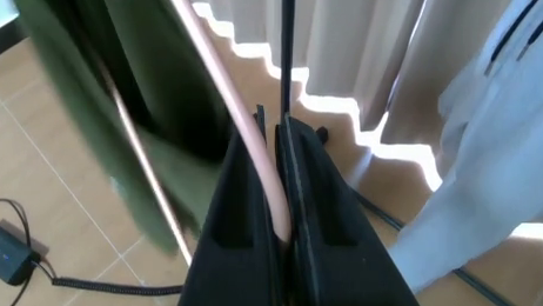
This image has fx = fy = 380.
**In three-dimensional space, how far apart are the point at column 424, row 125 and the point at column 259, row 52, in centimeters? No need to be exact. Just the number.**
62

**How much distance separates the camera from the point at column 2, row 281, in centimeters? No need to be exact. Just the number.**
103

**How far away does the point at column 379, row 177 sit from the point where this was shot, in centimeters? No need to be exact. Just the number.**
107

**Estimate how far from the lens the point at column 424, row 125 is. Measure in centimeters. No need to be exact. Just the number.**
101

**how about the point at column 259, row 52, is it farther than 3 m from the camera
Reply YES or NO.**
NO

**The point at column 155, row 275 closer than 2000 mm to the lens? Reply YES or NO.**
YES

